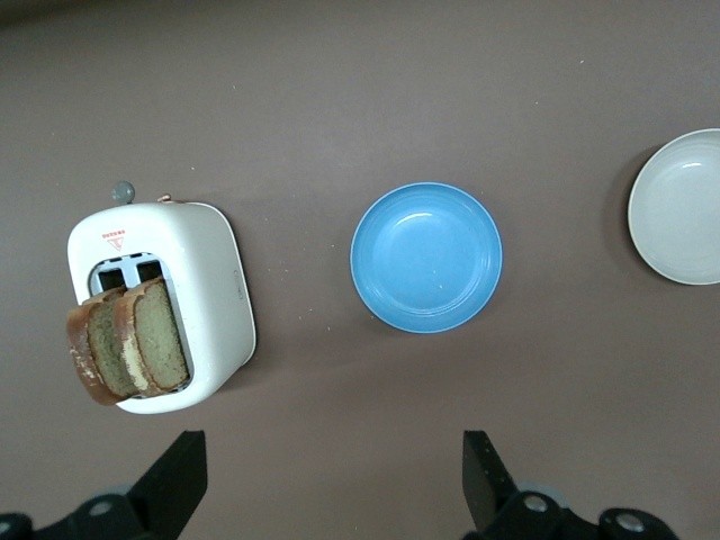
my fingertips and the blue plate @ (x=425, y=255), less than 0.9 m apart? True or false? true
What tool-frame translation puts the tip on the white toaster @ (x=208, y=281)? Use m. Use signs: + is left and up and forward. +0.159, +0.027, +0.314
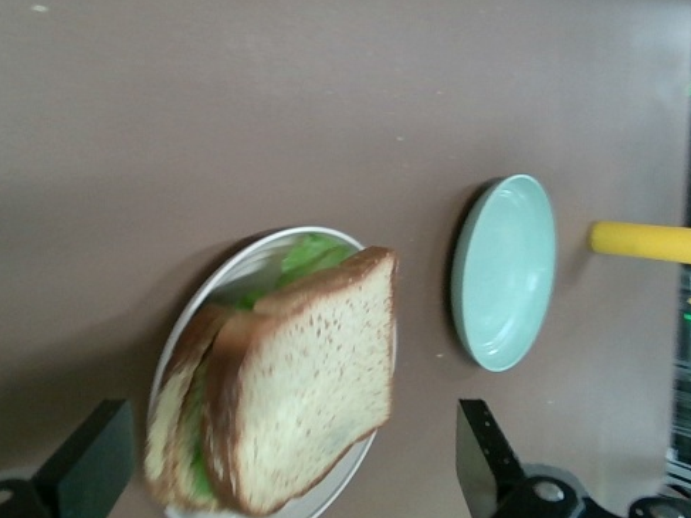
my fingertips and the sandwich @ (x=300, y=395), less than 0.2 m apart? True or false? true
